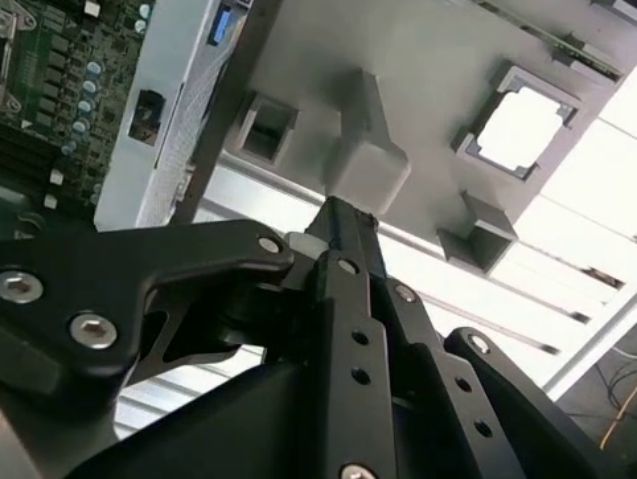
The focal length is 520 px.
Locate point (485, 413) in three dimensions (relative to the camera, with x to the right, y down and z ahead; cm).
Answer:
(2.8, 3.0, 8.8)

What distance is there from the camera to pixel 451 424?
82 mm

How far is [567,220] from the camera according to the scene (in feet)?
1.294

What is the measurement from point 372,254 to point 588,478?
7.2cm

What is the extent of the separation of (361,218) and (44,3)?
0.264 meters

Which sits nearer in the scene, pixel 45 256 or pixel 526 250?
pixel 45 256

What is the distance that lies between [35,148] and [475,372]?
348 mm

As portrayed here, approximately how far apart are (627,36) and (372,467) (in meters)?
0.349

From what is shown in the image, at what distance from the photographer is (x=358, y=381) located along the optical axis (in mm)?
85

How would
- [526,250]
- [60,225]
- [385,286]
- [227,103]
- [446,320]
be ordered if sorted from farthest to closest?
[446,320]
[526,250]
[60,225]
[227,103]
[385,286]

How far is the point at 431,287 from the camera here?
42.8 centimetres

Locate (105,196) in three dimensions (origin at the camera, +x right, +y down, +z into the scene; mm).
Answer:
(-83, -17, 202)

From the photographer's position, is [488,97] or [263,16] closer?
[263,16]

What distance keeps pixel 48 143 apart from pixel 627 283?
0.449 m

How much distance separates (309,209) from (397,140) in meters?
0.083

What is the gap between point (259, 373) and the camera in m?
0.084

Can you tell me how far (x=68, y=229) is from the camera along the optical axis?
36.6cm

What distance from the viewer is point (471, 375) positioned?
0.099m

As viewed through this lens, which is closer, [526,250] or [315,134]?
[315,134]

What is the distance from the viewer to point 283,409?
0.257ft

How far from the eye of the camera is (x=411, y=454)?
0.081 metres

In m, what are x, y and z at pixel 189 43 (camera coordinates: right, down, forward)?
(-0.043, -0.065, 0.173)

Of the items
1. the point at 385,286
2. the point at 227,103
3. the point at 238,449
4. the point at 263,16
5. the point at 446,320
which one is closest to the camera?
the point at 238,449
